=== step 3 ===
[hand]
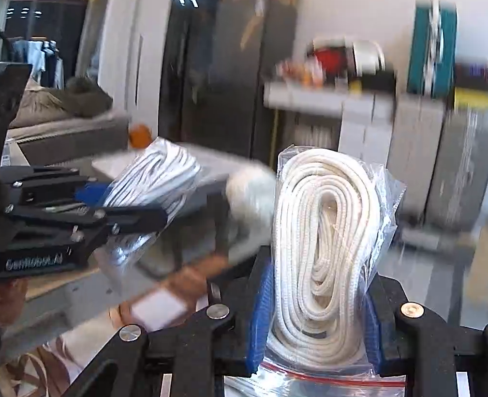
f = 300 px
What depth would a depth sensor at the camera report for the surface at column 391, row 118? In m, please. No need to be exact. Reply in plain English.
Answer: The z-distance from the camera to the surface at column 391, row 118 is 1.6 metres.
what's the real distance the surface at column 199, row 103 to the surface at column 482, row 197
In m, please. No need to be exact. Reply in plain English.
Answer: Measured point to point, the surface at column 199, row 103 and the surface at column 482, row 197 are 2.3 metres apart.
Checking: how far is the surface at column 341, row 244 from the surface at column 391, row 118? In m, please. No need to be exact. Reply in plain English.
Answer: Measured in 3D, the distance from the surface at column 341, row 244 to the surface at column 391, row 118 is 1.8 metres.
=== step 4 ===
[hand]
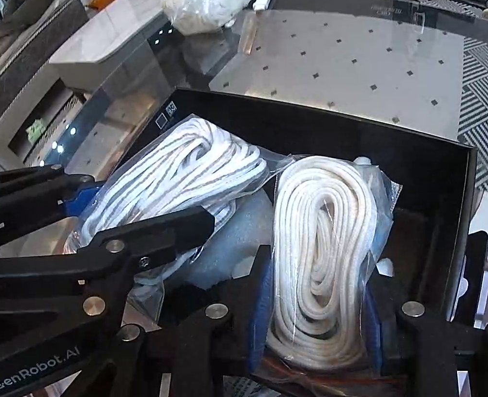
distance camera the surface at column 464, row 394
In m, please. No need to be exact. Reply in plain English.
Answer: Seen from the camera, the surface at column 464, row 394 lies at a depth of 0.1 metres.
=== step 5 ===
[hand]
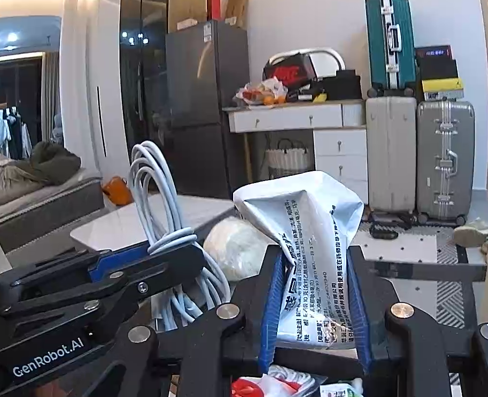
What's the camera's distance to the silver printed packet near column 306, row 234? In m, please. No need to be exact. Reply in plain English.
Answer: From the look of it, the silver printed packet near column 306, row 234 is 0.1 metres from the camera.
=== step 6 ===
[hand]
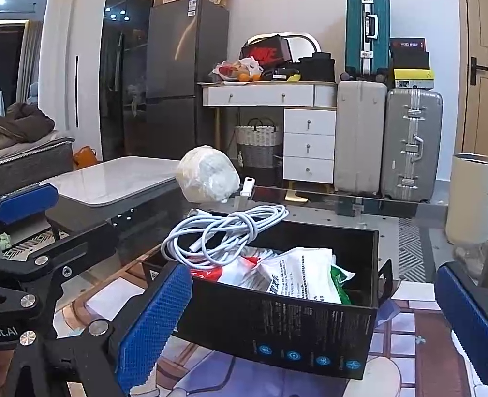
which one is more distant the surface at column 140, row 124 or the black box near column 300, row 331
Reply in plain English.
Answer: Between the surface at column 140, row 124 and the black box near column 300, row 331, the object deeper in the scene is the surface at column 140, row 124.
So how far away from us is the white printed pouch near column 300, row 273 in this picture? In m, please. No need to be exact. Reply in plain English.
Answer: In this image, the depth of the white printed pouch near column 300, row 273 is roughly 0.2 metres.
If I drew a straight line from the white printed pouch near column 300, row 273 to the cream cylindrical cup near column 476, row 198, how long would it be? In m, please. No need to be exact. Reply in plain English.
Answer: The 3D distance between the white printed pouch near column 300, row 273 and the cream cylindrical cup near column 476, row 198 comes to 0.3 metres.
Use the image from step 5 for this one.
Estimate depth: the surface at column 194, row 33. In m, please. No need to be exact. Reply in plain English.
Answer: Seen from the camera, the surface at column 194, row 33 lies at a depth of 2.0 metres.
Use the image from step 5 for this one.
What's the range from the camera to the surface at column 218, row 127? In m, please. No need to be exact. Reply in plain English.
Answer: The scene depth at the surface at column 218, row 127 is 2.1 metres.
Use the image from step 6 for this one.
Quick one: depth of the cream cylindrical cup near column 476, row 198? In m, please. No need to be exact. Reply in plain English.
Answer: The cream cylindrical cup near column 476, row 198 lies at roughly 0.3 metres from the camera.
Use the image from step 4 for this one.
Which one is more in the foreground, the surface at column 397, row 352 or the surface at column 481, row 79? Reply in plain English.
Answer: Between the surface at column 397, row 352 and the surface at column 481, row 79, the one more in the foreground is the surface at column 397, row 352.
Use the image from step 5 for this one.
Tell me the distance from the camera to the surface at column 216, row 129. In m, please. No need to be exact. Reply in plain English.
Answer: The surface at column 216, row 129 is at a depth of 2.1 metres.
